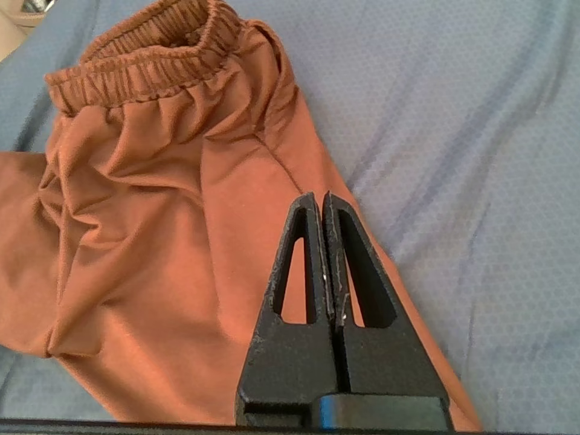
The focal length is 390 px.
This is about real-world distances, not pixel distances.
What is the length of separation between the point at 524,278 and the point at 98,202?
0.347m

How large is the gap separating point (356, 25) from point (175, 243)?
277 mm

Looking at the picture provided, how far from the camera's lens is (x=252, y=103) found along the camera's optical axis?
35.4 centimetres

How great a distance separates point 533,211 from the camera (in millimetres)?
295

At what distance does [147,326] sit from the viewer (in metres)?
0.320

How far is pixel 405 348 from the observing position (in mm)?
80

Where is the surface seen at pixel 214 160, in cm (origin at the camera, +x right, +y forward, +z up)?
(-6.8, 34.6, 5.1)

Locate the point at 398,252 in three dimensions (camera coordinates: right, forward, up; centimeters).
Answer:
(8.5, 30.6, -2.7)

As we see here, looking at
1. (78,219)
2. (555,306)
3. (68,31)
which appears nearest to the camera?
(555,306)

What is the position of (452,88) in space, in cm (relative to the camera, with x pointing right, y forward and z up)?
(14.2, 34.1, 11.3)

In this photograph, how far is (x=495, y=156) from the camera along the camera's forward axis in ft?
1.027

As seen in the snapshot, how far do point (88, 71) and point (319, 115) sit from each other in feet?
0.656

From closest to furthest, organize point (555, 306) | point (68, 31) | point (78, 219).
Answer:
1. point (555, 306)
2. point (78, 219)
3. point (68, 31)

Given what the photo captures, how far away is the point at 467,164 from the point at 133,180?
0.915 feet

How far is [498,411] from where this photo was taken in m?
0.258

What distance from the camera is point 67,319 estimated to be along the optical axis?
12.33 inches

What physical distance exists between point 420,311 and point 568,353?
0.321 feet

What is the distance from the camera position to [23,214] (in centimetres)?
36.1

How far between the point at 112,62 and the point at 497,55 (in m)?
0.325

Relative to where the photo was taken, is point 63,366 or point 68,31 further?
point 68,31

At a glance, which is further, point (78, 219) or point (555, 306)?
point (78, 219)

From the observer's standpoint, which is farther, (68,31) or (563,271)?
(68,31)

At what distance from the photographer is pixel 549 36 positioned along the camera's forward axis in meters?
0.329
